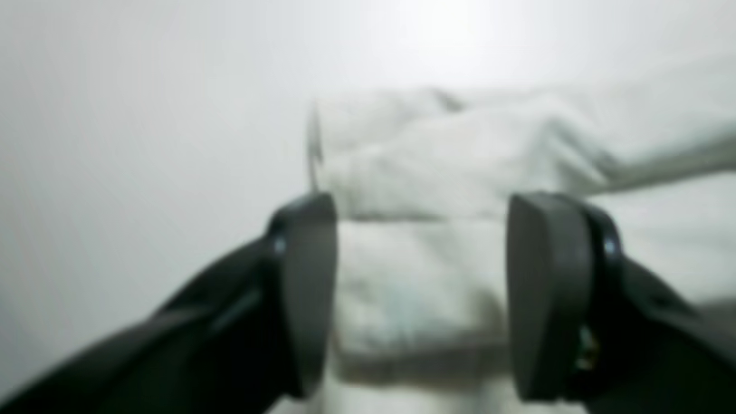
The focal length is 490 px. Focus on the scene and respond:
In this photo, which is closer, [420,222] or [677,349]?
[677,349]

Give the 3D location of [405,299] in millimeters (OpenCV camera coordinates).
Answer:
(12, 30, 159)

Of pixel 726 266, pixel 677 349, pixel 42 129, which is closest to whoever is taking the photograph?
pixel 677 349

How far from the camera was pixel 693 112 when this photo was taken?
6.25 inches

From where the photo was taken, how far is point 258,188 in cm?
17.9

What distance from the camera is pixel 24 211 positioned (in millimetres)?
188

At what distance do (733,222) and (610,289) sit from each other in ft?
0.369

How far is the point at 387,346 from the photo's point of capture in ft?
0.515

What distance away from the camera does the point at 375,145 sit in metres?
0.173

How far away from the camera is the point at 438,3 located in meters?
0.179

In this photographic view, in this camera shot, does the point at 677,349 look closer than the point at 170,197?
Yes

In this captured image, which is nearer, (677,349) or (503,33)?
(677,349)

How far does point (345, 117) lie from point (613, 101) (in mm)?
93

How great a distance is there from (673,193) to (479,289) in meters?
0.076

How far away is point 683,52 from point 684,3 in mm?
18

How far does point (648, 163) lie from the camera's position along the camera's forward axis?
0.159m

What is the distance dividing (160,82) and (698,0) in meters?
0.192

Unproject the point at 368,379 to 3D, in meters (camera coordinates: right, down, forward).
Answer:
(0.000, 0.058, 0.162)

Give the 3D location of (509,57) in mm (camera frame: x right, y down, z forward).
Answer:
(50, -52, 173)

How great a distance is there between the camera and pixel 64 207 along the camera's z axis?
0.186 m

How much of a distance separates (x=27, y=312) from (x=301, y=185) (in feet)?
0.344

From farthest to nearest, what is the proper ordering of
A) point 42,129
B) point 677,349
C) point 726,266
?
1. point 42,129
2. point 726,266
3. point 677,349

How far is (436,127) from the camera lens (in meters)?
0.170
